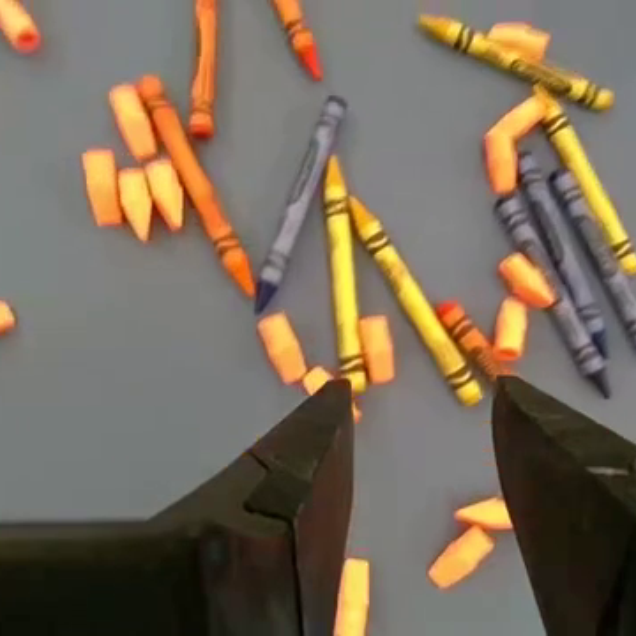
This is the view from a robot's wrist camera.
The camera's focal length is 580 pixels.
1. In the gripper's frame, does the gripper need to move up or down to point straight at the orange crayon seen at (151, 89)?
up
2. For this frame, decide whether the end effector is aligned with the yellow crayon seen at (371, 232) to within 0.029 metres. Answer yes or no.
yes
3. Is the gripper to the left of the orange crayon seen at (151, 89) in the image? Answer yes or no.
no
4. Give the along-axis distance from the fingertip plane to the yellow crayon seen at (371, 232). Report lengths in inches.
4.9 inches
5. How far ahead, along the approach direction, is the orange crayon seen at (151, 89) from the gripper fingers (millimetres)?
135 millimetres
